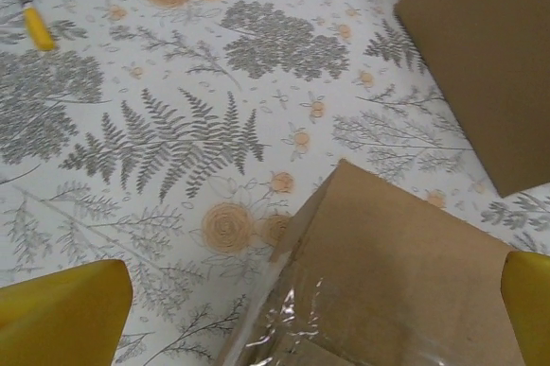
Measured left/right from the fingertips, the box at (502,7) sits 146 mm right.
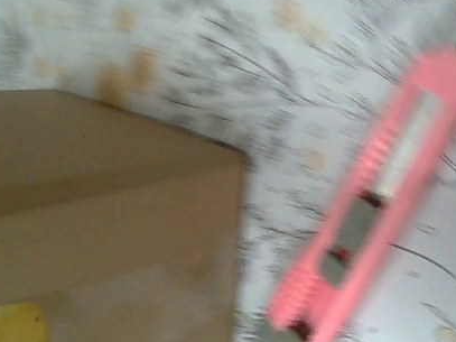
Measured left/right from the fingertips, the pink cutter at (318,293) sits 27 mm right.
